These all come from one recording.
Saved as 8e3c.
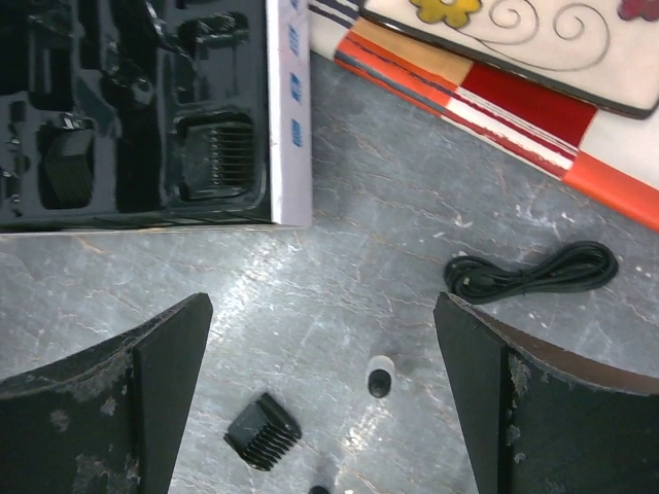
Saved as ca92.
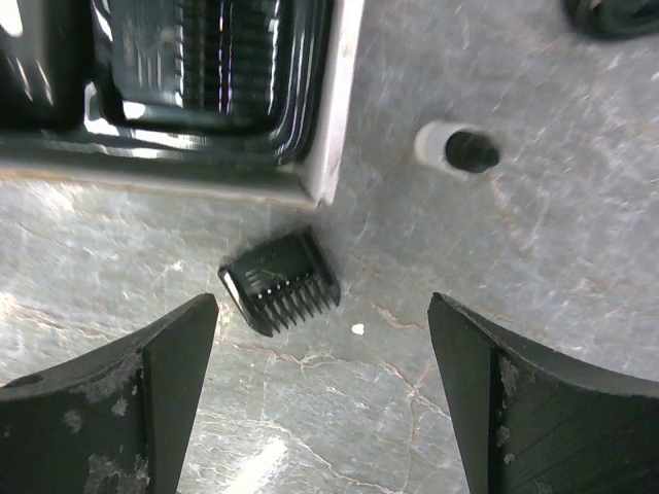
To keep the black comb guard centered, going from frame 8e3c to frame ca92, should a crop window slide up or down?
Up.
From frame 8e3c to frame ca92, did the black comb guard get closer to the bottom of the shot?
No.
